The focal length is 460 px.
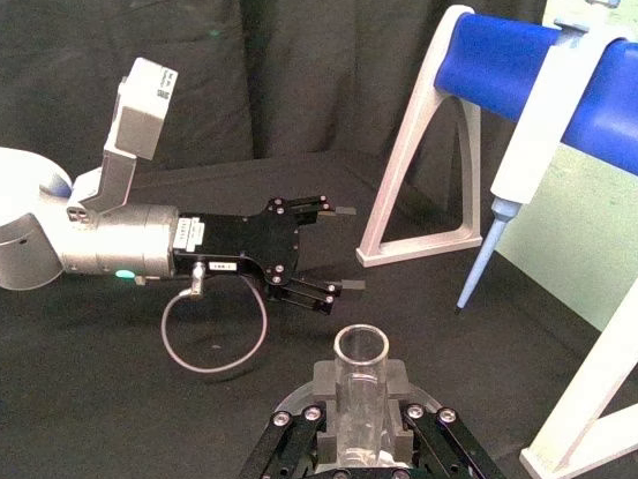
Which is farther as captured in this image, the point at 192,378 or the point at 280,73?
the point at 280,73

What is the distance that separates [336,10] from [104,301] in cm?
53.8

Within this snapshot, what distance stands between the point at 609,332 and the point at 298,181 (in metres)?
0.52

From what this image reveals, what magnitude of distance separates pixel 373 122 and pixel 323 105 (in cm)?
9.9

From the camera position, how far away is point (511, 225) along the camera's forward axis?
93.0 centimetres

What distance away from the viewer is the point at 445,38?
424mm

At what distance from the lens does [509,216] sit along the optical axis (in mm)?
329

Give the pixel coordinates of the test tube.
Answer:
[361, 399]

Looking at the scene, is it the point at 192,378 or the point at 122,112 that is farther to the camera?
the point at 192,378

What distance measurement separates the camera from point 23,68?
0.61 m

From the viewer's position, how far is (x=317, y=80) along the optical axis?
75.5 centimetres

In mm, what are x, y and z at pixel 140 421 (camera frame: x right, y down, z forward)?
(-137, 140, 350)

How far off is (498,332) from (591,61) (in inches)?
10.34

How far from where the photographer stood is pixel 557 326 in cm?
45.1

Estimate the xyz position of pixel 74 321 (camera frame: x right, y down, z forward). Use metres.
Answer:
(-0.237, 0.079, 0.441)

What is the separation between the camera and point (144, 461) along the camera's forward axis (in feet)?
1.06

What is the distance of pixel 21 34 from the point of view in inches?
23.34

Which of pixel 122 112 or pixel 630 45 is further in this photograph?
pixel 630 45
